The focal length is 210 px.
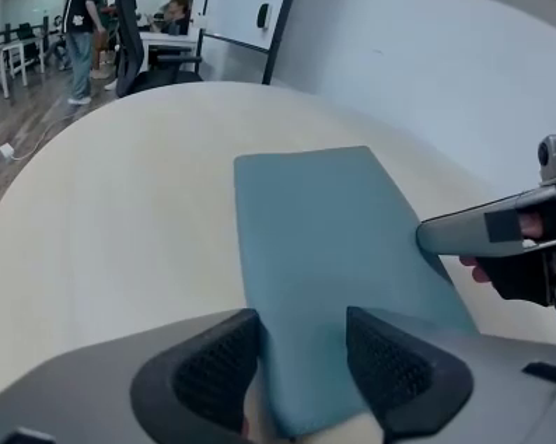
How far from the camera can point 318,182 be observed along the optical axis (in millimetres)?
151

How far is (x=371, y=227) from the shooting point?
133 mm

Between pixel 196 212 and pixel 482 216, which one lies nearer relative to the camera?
pixel 482 216

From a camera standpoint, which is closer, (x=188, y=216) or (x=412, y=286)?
(x=412, y=286)

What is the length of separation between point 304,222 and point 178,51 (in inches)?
99.02

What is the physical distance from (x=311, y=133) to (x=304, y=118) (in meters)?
0.09

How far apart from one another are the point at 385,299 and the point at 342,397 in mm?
59

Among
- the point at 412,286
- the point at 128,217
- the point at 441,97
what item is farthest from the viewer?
the point at 441,97

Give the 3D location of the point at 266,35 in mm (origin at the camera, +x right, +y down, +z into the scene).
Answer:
(-69, -817, 743)

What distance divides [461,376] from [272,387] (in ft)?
0.28

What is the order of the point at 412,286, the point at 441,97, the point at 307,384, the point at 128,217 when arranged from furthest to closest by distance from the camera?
the point at 441,97 > the point at 128,217 > the point at 412,286 > the point at 307,384

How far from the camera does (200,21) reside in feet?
4.15

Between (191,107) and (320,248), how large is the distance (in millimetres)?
341

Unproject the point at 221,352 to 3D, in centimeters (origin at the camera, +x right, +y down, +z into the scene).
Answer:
(-2.1, 4.8, 7.1)

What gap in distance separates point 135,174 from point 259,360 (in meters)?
0.19

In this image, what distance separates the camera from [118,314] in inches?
4.10

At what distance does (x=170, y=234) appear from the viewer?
15.0 centimetres

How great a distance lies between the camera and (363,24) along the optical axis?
0.66 meters

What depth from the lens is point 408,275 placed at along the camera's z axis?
118 millimetres

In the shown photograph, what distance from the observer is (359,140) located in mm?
403

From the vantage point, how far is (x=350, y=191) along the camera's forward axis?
0.15 meters

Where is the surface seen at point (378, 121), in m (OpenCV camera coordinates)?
(0.351, -0.356, 0.645)

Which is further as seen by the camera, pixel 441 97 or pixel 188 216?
pixel 441 97
